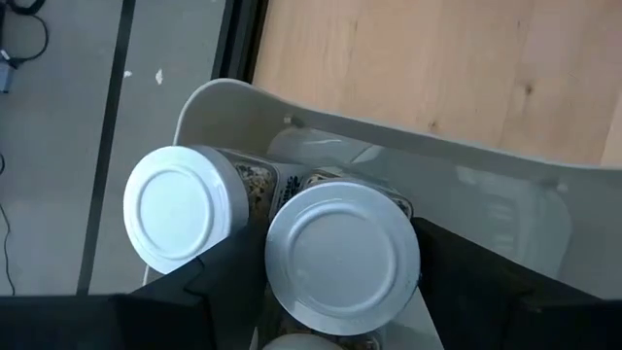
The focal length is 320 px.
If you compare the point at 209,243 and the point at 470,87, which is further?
the point at 470,87

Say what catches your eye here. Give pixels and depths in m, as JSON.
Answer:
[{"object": "white-topped jar", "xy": [342, 258], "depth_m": 0.084}]

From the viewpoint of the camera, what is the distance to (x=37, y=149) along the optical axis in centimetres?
146.5

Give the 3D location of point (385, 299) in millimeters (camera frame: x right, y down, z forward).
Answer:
(19, 32, 83)

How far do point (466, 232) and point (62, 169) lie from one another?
1744 millimetres

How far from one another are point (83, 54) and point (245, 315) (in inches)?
68.01

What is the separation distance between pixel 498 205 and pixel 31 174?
194.5 cm

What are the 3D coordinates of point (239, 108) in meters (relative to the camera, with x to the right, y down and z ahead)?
(-0.035, -0.033, 0.151)

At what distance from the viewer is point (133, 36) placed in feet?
4.192

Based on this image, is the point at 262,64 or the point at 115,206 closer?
the point at 262,64

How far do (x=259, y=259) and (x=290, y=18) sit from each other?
0.176 m

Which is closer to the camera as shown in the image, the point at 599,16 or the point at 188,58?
the point at 599,16

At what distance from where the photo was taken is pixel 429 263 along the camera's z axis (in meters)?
0.092

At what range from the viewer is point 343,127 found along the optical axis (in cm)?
19.2

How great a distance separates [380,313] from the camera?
83 millimetres

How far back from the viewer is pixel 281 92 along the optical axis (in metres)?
0.210

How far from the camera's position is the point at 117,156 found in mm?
1316

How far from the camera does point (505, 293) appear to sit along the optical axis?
0.060m
